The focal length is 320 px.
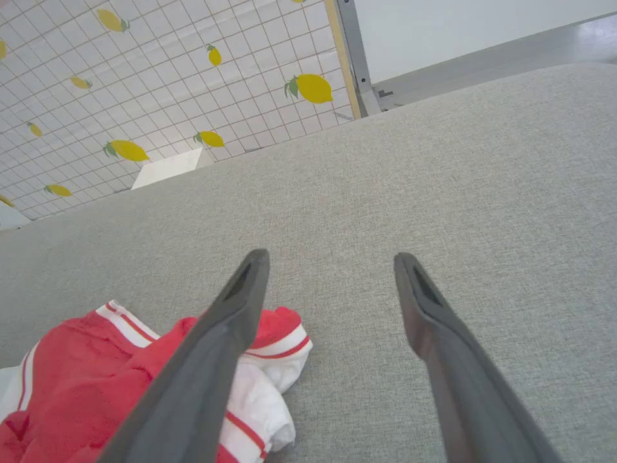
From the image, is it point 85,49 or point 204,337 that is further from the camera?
point 85,49

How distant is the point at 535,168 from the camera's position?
25.4 cm

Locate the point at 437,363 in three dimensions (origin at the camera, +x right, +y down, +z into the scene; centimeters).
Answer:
(3.0, 3.0, 7.2)

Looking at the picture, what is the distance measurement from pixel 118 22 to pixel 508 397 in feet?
3.10

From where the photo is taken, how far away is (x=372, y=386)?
0.19 m

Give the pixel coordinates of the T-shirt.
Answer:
(82, 379)

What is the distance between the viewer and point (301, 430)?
0.19 metres

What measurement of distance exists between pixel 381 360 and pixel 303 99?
0.79 m

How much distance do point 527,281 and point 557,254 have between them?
3.1cm

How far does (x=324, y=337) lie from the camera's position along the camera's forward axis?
21.9cm

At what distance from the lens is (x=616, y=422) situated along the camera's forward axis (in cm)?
14.7

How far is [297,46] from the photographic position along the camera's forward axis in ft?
2.47

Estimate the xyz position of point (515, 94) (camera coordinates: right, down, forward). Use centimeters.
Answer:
(22.5, -14.9, 33.1)

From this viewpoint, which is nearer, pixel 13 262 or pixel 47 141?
pixel 13 262

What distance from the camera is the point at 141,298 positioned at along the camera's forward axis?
299 mm

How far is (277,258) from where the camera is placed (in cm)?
27.5

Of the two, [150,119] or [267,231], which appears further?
[150,119]

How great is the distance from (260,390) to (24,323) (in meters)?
0.31
